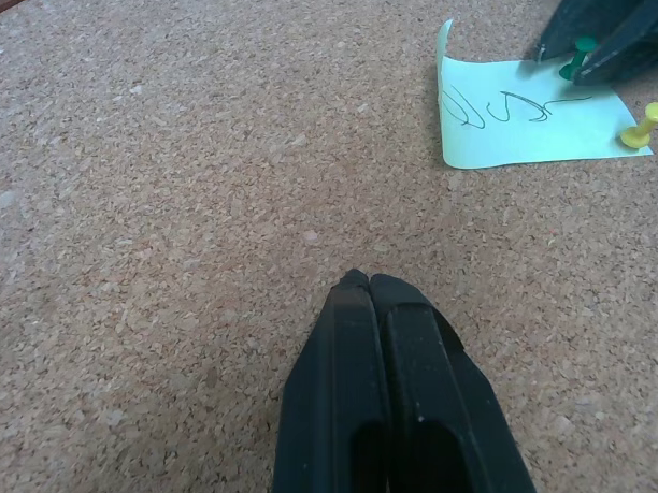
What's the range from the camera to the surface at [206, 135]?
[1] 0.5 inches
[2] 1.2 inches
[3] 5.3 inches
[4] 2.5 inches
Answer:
3
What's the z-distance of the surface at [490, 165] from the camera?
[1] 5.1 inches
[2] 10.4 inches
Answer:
1
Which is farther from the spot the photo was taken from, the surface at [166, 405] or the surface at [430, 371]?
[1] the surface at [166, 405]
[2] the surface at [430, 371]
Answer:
1
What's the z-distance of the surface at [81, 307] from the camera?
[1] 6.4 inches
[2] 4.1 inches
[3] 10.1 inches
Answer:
2
